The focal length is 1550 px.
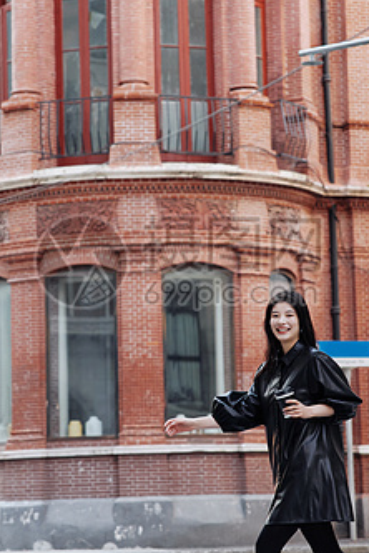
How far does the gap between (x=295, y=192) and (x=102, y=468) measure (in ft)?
18.3

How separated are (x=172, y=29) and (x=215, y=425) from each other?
18.2 m

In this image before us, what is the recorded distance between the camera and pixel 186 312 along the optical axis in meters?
24.9

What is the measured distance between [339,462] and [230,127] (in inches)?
706

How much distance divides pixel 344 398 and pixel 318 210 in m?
19.6

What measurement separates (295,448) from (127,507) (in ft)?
54.2

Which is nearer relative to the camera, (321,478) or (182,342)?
(321,478)

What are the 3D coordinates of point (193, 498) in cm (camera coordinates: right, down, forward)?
(14, 341, 2394)

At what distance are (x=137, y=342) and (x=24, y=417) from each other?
223cm

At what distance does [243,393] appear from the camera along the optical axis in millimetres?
8094

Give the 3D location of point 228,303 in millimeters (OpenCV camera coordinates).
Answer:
(709, 441, 25024)

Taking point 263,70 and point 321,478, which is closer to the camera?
point 321,478

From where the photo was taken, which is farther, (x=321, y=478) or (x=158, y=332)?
(x=158, y=332)

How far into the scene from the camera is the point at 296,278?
85.6ft

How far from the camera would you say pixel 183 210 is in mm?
24585

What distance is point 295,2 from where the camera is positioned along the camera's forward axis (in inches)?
1051

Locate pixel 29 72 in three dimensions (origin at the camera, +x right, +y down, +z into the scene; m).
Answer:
(-2.53, -3.31, 25.26)

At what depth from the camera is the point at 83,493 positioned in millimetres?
24136

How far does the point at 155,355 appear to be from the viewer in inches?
959

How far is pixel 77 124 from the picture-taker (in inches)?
995

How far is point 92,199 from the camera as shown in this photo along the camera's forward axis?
24593mm
